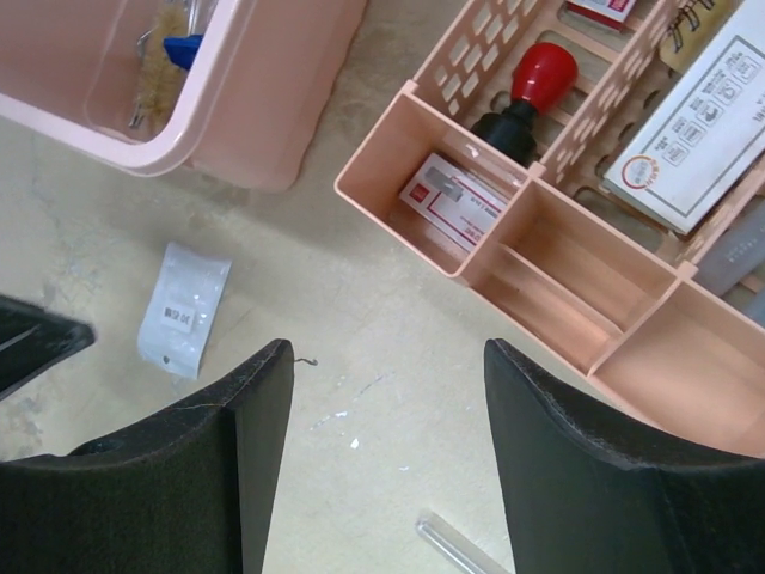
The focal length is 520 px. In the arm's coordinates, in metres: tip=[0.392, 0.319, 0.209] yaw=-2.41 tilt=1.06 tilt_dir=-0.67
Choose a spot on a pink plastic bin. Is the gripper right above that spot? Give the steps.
Pink plastic bin: pixel (36, 60)
Going straight down, the gripper lands at: (479, 358)
Offset right in the image ≈ -0.284 m
Offset up in the image ≈ 0.206 m
Image right, in the arm's axes = (cos(yaw), sin(yaw)) = (cos(-2.41), sin(-2.41)) = (-0.744, -0.668)
Image up, in the arm's axes = (-sin(yaw), cos(yaw)) = (0.668, -0.744)
Move = offset right × image right + offset up × image up = -0.284 × (-0.744, -0.668) + 0.206 × (0.668, -0.744) = (0.349, 0.036) m
Goal = tip + move = (0.392, 0.319) + (0.349, 0.036) = (0.741, 0.355) m
Distance to move = √(0.349² + 0.036²) = 0.351 m
Lined up (within 0.02 m)? 0.351 ≥ 0.02, so no
